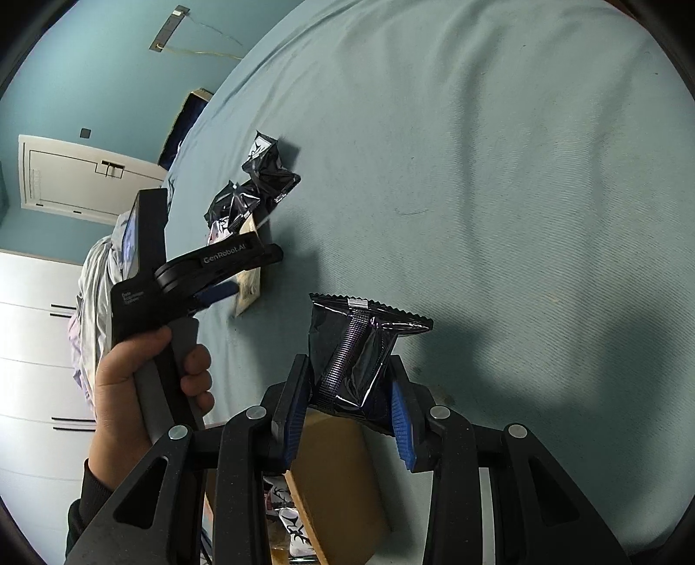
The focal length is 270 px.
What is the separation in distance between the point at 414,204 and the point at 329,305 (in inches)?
3.93

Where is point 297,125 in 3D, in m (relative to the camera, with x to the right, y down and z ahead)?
(-0.058, -0.201, 0.270)

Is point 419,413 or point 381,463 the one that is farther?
point 381,463

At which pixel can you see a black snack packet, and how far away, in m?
(356, 352), 0.102 m

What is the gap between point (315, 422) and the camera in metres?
0.157

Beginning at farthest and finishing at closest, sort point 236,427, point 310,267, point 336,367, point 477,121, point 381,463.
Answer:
point 310,267
point 381,463
point 477,121
point 336,367
point 236,427

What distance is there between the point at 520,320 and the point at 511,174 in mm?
87

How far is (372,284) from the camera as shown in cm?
18.8

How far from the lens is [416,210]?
0.556 ft

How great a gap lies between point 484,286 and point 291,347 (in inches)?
6.59

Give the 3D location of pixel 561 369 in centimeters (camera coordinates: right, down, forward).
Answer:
(11.5, 4.0, 10.4)

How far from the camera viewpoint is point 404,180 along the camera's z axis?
17.7 cm

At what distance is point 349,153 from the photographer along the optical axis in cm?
21.3

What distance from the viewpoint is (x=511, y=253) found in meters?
0.129

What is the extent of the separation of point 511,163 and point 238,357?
318 mm

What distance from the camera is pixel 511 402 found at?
0.121m

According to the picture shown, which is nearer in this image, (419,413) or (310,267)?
(419,413)

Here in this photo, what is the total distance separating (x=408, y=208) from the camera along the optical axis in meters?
0.174
